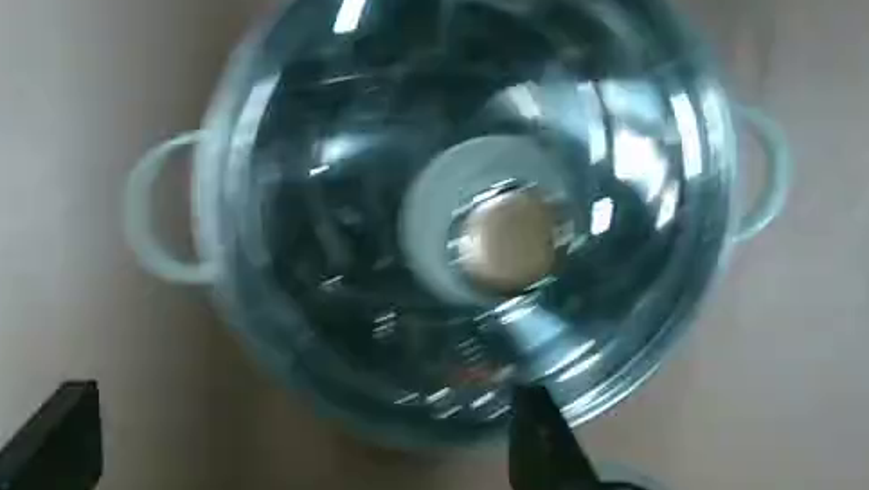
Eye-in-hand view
Left or right: which way must the jaws travel to line up with the knob?
Right
To point my fingers straight at the knob, up or down in my image?
Up
What's the along-axis gap between the gripper tips and the knob?
0.091 metres
